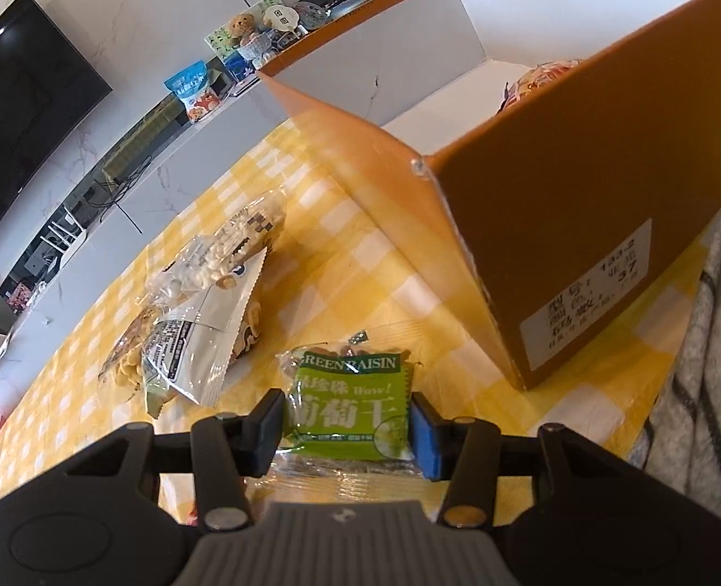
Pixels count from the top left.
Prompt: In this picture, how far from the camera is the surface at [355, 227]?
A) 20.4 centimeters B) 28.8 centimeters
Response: B) 28.8 centimeters

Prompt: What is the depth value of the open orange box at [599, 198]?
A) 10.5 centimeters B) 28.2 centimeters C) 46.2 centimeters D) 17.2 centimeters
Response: A) 10.5 centimeters

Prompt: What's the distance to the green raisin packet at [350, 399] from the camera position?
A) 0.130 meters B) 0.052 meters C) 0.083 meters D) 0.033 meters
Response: A) 0.130 meters

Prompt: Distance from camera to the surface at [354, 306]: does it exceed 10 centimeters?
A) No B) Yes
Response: B) Yes

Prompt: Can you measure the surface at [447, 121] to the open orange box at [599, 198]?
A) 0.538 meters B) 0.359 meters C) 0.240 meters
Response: C) 0.240 meters

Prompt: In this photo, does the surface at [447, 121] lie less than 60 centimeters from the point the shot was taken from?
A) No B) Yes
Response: B) Yes

